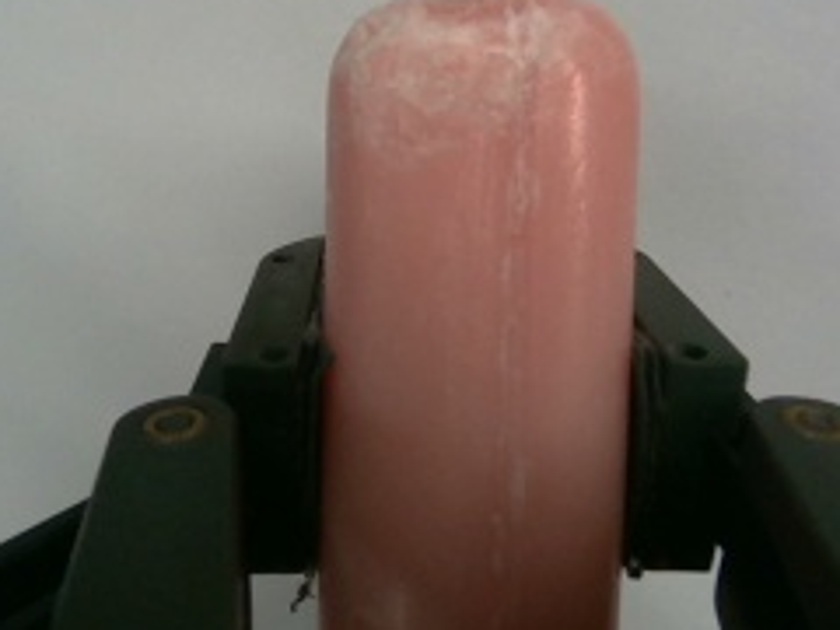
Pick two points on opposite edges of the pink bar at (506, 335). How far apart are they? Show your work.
Real size: about 3.0 cm
Edge pixels: (327, 331), (628, 339)
Size in the image = sqrt((628 - 327)^2 + (339 - 331)^2) = 301 px
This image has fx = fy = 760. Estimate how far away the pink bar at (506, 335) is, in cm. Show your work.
Depth = focal length * real size / size in the image = 760 * 3.0 / 301 = 7.6 cm
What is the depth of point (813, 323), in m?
0.163
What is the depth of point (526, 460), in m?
0.072
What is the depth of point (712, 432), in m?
0.075
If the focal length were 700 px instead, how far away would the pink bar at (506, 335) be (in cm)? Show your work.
Depth = focal length * real size / size in the image = 700 * 3.0 / 301 = 7.0 cm
